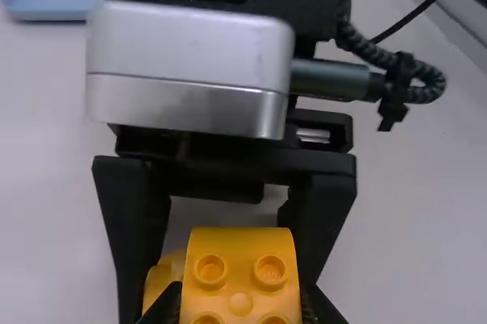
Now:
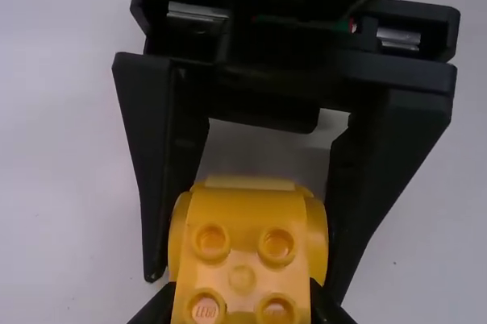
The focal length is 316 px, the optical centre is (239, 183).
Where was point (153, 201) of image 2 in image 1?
moved
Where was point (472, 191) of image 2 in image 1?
[408, 265]
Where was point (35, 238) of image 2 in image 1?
out of view
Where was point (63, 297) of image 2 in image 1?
out of view
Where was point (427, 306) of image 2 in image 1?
out of view
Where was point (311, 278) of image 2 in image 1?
on the gripper
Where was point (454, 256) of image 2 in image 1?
out of view
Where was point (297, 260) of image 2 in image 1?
moved
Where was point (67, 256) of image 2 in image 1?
out of view
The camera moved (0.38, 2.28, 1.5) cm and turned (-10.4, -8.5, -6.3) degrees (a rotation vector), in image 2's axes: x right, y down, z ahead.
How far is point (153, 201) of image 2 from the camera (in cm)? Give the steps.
Same point in image 1: it moved, so can't triangulate
Estimated depth ≈ 10.7 cm
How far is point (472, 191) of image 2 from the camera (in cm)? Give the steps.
Same point in image 1: (408, 265)
Lens distortion: small
Corrected for the turn = (408, 265) rotated by (10.4, 8.5, 6.3) degrees = (458, 232)
Shift in y = 232 - 191 = 41 px
Pixels from centre = 232 - 183 = 49 px
Depth = (focal length × move down - pixels from centre × move ahead) / shift = (316 × 2.28 - 49 × 1.5) / 41 = (720.48 - 73.5) / 41 = 646.98 / 41 = 15.8 cm
